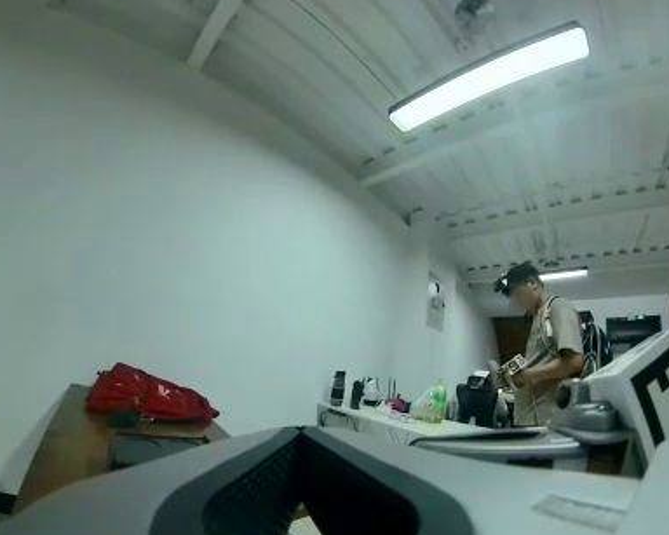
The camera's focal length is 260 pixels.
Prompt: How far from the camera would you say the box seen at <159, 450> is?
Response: 39.7 cm.

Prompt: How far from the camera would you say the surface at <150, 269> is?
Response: 108.7 cm.

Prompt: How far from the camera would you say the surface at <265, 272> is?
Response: 158.8 cm.

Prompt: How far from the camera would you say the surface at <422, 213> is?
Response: 314.2 cm.

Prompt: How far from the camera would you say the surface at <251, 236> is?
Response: 155.7 cm.

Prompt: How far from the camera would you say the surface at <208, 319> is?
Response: 126.4 cm.

